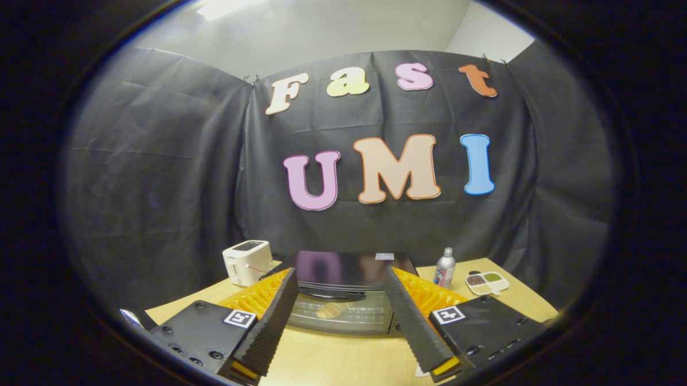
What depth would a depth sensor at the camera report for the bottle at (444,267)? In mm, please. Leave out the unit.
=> 463
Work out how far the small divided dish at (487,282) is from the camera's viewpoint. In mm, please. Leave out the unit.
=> 430
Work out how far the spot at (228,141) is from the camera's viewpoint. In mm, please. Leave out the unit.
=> 903
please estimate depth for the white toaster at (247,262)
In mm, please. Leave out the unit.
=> 542
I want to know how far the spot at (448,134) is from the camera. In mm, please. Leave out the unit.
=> 719
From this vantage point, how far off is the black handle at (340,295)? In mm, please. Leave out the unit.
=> 284
